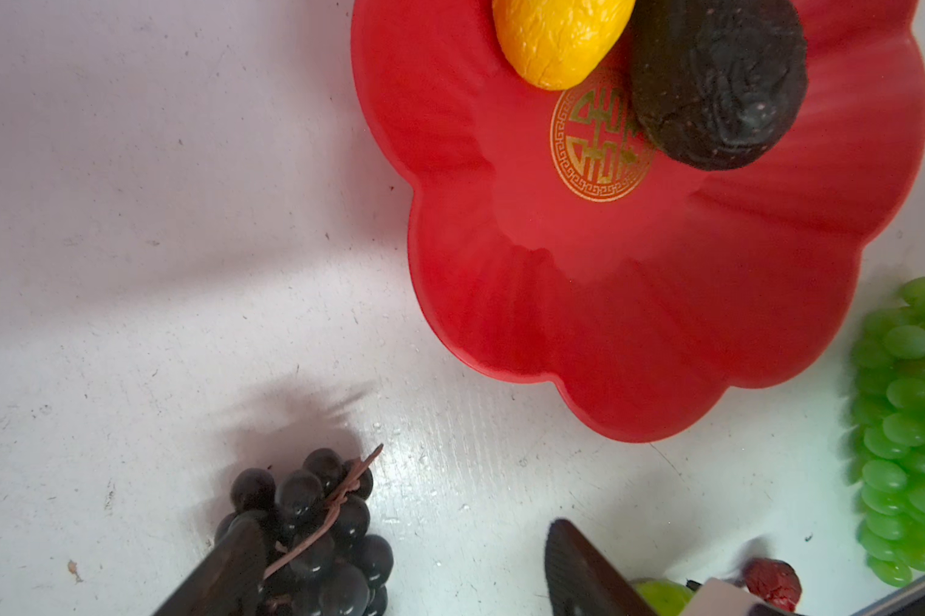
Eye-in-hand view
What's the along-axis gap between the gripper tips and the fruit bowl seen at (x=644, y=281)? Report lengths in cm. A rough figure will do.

The fruit bowl: 14cm.

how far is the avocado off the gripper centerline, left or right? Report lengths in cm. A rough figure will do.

My estimate is 12cm right.

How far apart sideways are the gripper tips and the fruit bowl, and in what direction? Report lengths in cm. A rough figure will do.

13cm right or so.

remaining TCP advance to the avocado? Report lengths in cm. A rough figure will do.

Approx. 12cm.

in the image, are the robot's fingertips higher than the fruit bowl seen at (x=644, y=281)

No.

